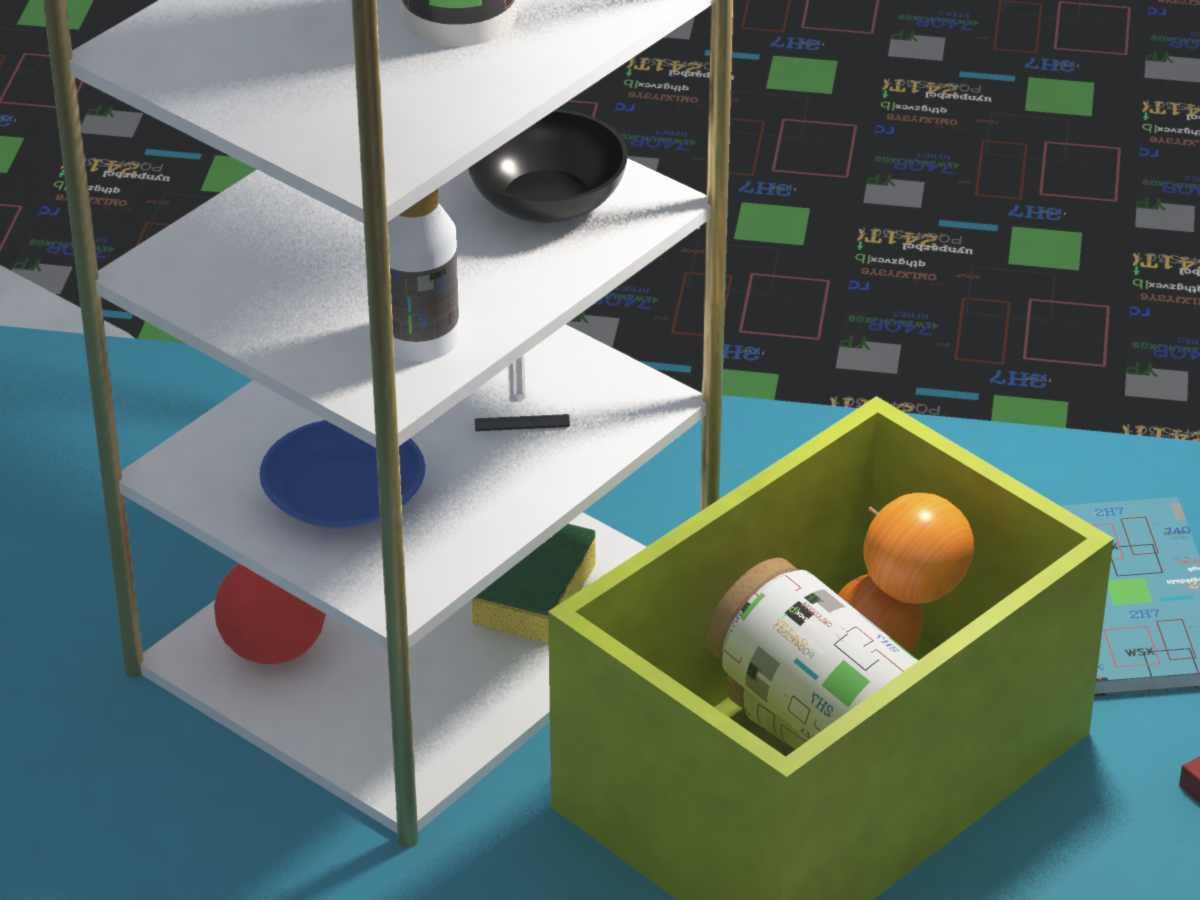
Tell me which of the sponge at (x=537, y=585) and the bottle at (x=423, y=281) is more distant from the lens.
It would be the sponge.
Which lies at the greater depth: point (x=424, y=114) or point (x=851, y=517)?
Point (x=851, y=517) is more distant.
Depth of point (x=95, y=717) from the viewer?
Somewhere near 2.28 meters.
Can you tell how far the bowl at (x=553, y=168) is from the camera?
It's about 2.18 meters away.
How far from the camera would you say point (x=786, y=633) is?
It's 2.12 meters away.
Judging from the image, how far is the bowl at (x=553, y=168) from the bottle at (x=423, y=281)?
I'd say 0.21 meters.
